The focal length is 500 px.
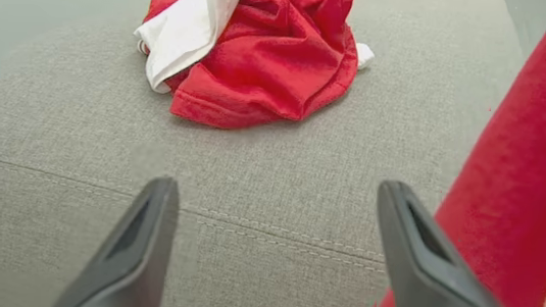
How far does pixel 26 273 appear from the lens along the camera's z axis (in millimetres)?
316

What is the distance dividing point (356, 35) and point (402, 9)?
14.3 cm

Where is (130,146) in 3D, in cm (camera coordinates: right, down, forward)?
(-9.2, -0.4, 32.2)

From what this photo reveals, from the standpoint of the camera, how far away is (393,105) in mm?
372

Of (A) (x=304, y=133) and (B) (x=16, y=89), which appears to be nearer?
(A) (x=304, y=133)

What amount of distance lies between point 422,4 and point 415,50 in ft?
0.625

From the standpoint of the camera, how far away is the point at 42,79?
38.1 centimetres

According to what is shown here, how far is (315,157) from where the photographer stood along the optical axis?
1.027 feet

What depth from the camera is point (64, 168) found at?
31.6 cm

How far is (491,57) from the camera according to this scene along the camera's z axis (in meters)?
0.505

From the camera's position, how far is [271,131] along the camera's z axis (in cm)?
33.2

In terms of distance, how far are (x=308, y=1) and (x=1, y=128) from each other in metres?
0.229

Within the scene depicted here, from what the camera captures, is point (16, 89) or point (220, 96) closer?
point (220, 96)

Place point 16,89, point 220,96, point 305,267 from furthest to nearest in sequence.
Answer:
point 16,89 > point 220,96 > point 305,267

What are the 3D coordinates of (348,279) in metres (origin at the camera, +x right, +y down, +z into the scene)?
(0.041, 0.069, 0.269)

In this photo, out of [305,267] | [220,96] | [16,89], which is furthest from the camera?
[16,89]

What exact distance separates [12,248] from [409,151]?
263 millimetres

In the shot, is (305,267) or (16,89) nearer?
(305,267)

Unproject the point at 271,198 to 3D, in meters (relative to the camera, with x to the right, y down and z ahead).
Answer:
(0.000, 0.027, 0.293)

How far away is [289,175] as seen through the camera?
11.93 inches

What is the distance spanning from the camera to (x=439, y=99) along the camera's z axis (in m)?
0.393

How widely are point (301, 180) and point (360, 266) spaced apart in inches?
2.47

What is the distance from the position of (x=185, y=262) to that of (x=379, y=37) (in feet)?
1.045
